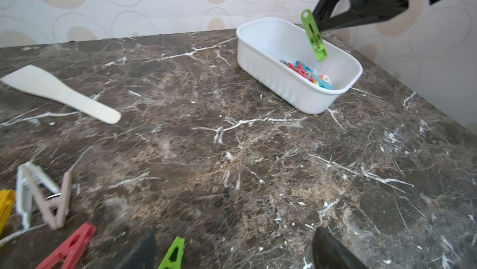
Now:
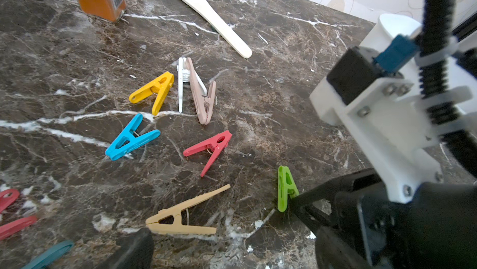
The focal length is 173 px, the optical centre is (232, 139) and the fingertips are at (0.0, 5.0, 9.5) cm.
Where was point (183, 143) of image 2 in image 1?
[33, 264]
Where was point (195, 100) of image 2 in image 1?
[39, 207]
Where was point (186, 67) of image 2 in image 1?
[26, 175]
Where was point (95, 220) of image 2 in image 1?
out of view
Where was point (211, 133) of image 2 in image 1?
[70, 234]
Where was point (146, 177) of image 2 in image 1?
out of view
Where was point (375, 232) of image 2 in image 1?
out of view
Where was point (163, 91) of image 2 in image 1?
out of view
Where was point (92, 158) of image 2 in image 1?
out of view
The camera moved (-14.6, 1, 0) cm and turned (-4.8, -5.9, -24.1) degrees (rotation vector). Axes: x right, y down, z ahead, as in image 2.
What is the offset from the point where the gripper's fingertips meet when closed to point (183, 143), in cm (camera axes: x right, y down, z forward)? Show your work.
In image 1: (33, 264)
Lens distortion: small
With the camera's turn undone = (33, 264) rotated by (4.8, 5.9, 24.1) degrees = (50, 158)
Parallax in x = 50 - 183 = -133 px
Pixels from centre = 50 - 232 = -182 px
Depth = (focal length * move right - pixels from centre * move ahead) / parallax = (173 * (-14.6) - (-182) * 0) / (-133) = (-2525.8 - 0) / (-133) = -2525.8 / (-133) = 19.0 cm
Right of the camera = (x - centre x) * depth / focal length = (183 - 232) * 19.0 / 173 = -5.4 cm
Down from the camera = (y - centre y) * depth / focal length = (143 - 139) * 19.0 / 173 = 0.4 cm
Offset = (right, down, depth) - fingertips = (-5.4, 0.4, 19.0) - (0.0, 5.0, 9.5) = (-5.4, -4.6, 9.5) cm
Is that point where the fingertips would close? no
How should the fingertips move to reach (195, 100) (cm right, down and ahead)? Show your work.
In image 1: (39, 207)
Lens distortion: small
With the camera's turn undone = (39, 207) rotated by (4.8, 5.9, 24.1) degrees = (70, 114)
Parallax in x = 70 - 195 = -125 px
Pixels from centre = 70 - 232 = -162 px
Depth = (focal length * move right - pixels from centre * move ahead) / parallax = (173 * (-14.6) - (-162) * 0) / (-125) = (-2525.8 - 0) / (-125) = -2525.8 / (-125) = 20.2 cm
Right of the camera ≈ -4.4 cm
Down from the camera ≈ -4.3 cm
Offset = (right, down, depth) - fingertips = (-4.4, -4.3, 20.2) - (0.0, 5.0, 9.5) = (-4.4, -9.3, 10.7) cm
Is that point where the fingertips would close? no
